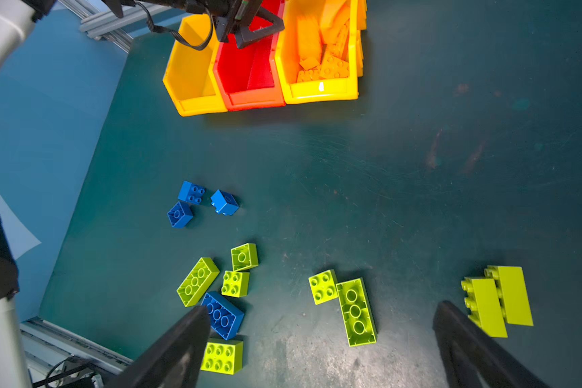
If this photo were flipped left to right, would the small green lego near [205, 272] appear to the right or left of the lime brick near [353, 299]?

Right.

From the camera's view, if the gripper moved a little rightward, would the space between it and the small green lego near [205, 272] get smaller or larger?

Larger.

